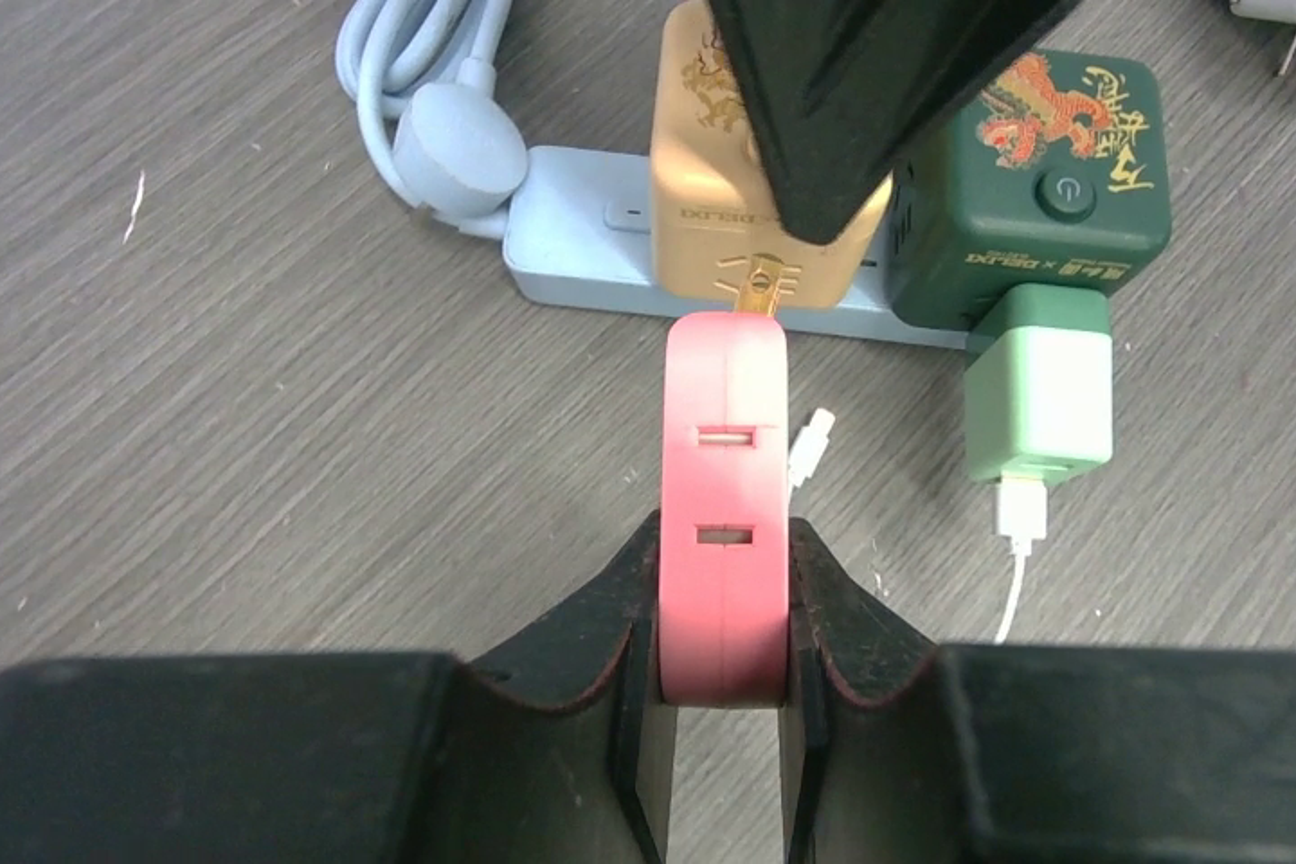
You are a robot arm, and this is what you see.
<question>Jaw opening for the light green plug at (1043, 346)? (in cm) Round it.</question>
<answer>4 cm.</answer>
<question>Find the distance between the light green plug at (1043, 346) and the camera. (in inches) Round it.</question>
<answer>8 in.</answer>
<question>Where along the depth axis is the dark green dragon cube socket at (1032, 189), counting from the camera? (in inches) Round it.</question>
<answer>7 in.</answer>
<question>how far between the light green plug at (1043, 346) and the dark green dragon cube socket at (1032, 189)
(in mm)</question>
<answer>38 mm.</answer>
